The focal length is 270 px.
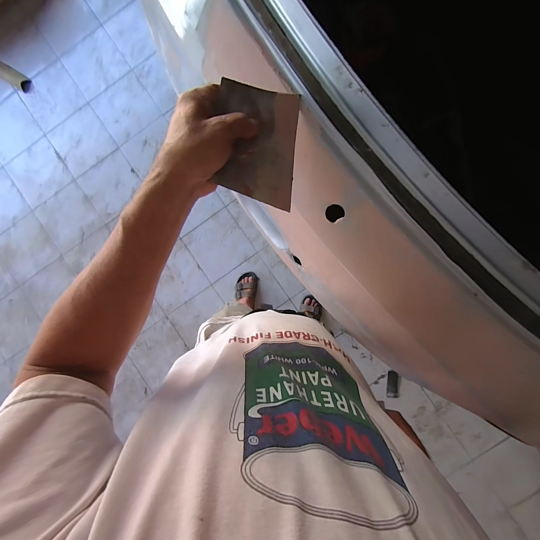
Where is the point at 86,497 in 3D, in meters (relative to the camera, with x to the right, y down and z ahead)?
(-0.119, 0.148, 0.174)

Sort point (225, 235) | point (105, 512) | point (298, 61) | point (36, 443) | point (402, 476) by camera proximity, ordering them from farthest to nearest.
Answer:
point (225, 235)
point (298, 61)
point (402, 476)
point (36, 443)
point (105, 512)

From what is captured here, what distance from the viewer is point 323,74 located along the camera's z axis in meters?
0.31

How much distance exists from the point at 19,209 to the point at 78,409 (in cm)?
179.5

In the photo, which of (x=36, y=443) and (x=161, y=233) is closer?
(x=36, y=443)

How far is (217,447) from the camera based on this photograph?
0.20 m

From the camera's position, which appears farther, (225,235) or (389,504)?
(225,235)

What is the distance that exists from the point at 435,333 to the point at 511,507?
1837 millimetres

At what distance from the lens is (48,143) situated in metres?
1.46

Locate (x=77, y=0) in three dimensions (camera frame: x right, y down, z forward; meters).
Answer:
(-1.047, -1.469, 1.457)

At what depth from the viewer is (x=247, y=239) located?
1.41 metres

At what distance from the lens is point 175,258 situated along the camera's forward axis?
143.1 centimetres

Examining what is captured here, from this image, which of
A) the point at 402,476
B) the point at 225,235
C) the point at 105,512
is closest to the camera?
the point at 105,512

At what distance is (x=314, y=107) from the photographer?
32.7 centimetres

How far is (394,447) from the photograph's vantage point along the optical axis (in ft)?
0.82

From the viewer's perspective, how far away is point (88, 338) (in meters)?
0.27

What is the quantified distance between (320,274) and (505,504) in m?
1.85

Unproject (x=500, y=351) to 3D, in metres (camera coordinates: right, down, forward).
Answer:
(0.294, 0.104, 0.341)

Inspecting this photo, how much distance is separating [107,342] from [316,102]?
1.199 feet

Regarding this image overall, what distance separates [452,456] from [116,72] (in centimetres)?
268.0

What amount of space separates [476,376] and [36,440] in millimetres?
486

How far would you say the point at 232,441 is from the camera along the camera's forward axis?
20.7 centimetres

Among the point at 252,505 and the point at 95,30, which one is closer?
the point at 252,505
